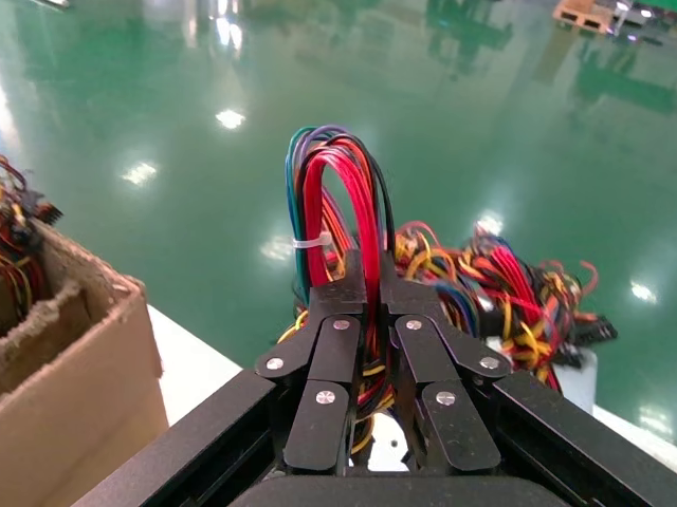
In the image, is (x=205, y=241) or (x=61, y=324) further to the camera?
(x=205, y=241)

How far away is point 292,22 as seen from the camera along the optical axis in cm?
384.8

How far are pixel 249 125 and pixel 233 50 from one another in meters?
1.046

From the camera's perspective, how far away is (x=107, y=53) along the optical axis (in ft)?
9.451

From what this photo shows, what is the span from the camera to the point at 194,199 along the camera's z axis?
1994 mm

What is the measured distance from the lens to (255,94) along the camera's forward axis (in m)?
2.800

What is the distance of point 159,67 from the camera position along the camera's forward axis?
2.857 metres

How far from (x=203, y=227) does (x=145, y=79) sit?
1369 mm

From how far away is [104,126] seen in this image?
2.292 metres

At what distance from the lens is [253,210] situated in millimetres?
2007

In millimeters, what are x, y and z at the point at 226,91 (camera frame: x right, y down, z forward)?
(-669, -974, 2771)

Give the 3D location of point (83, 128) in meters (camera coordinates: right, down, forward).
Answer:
(-1.245, -0.611, 2.241)

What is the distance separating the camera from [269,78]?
299.4cm

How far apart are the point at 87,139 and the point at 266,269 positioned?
1.173 meters

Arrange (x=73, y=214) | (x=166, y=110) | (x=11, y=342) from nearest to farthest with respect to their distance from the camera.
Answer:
(x=11, y=342), (x=73, y=214), (x=166, y=110)

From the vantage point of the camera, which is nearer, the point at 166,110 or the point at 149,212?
the point at 149,212

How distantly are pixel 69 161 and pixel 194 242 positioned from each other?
0.769 metres

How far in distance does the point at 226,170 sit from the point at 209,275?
2.262 ft

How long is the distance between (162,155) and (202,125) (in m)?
0.357

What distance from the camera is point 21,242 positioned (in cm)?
43.7

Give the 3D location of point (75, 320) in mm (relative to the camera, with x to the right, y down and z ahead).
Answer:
(-260, 67, 454)

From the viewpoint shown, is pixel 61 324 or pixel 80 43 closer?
pixel 61 324

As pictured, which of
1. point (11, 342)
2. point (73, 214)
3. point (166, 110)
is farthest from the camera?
point (166, 110)
